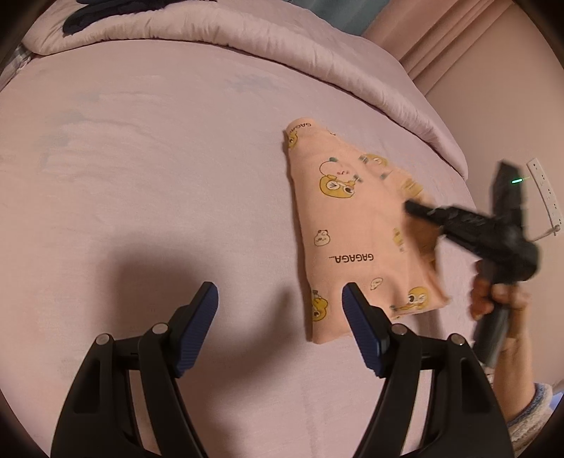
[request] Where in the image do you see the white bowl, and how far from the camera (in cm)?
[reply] not visible
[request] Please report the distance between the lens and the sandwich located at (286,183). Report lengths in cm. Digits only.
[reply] not found
[request] Compute the depth of the point at (217,270) in camera coordinates. Report lengths in cm. Digits only.
[reply] 14.7
